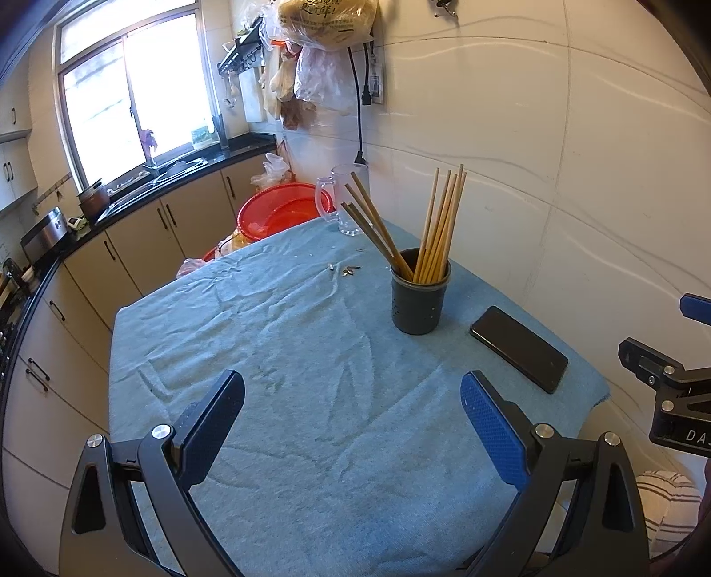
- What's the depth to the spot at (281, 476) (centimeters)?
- around 25.2 cm
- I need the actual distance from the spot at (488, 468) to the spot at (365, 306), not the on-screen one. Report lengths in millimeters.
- around 302 mm
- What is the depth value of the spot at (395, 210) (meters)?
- around 0.778 m
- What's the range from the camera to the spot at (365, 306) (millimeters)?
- around 442 mm
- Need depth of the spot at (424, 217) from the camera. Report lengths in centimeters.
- around 69.2 cm
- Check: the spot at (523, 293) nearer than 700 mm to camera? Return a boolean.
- true
